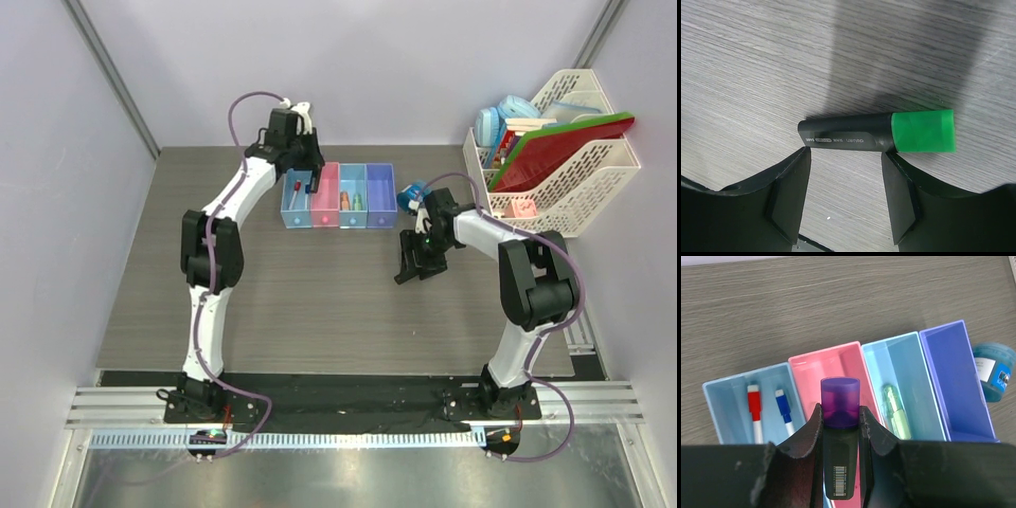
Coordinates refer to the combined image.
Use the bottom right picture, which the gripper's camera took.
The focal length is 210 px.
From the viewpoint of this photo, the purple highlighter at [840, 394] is 0.127 metres away.
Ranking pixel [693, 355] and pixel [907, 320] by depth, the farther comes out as pixel [907, 320].
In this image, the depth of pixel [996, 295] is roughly 0.383 metres.
